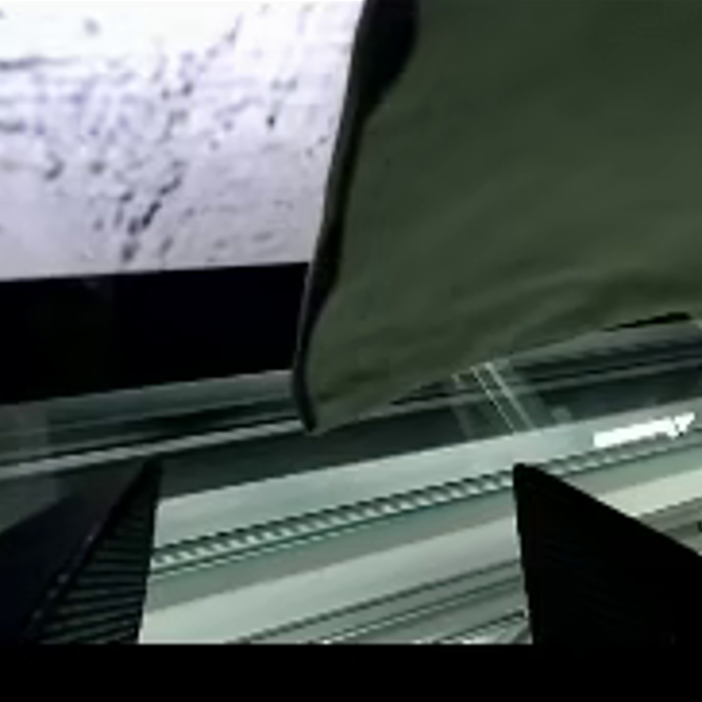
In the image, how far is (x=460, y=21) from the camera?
0.180 meters

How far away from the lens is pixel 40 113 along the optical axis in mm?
151

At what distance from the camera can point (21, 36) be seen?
5.52 inches

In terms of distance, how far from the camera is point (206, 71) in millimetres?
160

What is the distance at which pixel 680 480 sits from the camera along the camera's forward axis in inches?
17.60

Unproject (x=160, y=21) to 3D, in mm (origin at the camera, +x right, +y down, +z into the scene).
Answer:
(-31, -54, 150)

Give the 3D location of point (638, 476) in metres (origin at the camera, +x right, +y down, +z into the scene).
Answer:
(0.127, 0.056, 0.419)

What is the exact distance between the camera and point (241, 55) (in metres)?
0.162

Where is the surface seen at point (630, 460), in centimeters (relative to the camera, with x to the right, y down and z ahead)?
(11.8, 4.7, 40.1)

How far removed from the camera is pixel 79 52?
0.147 meters

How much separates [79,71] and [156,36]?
0.014m

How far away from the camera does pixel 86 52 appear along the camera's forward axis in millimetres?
147

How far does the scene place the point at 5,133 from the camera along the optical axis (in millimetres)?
151
